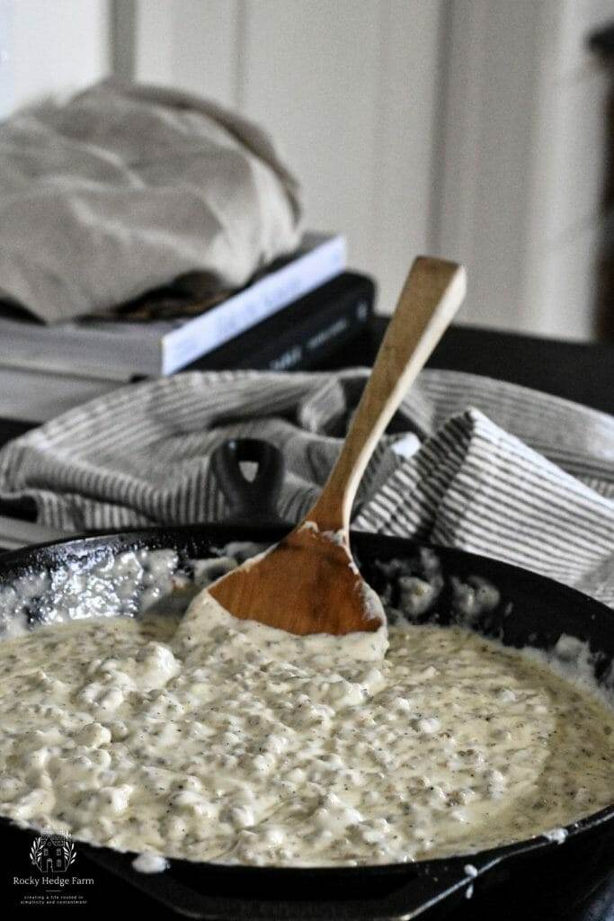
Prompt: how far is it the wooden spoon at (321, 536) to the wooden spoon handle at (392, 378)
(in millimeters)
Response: They're about 118 millimeters apart.

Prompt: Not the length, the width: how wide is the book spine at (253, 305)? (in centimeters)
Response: Approximately 2.9 centimeters.

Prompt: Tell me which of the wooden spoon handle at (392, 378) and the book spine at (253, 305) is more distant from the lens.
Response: I think the book spine.

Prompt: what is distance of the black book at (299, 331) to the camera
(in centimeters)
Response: That's 185.1 centimeters.

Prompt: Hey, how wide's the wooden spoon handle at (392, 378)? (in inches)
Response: Maybe 1.0 inches.

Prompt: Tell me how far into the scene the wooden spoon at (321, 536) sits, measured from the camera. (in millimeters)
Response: It's 1323 millimeters away.

